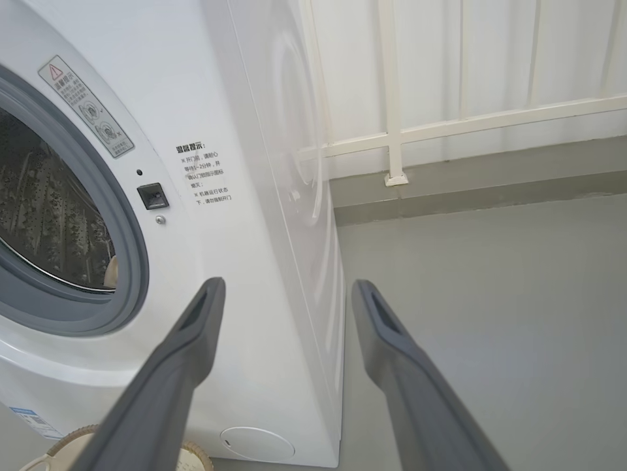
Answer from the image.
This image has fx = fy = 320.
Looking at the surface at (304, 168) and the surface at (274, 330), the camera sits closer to the surface at (274, 330).
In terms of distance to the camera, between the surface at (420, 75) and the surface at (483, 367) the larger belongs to the surface at (420, 75).
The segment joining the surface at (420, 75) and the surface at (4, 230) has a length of 35.4 inches.
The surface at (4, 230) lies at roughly 16.3 inches from the camera.
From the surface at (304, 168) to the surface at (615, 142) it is 37.1 inches.
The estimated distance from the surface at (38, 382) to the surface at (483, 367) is 25.9 inches.
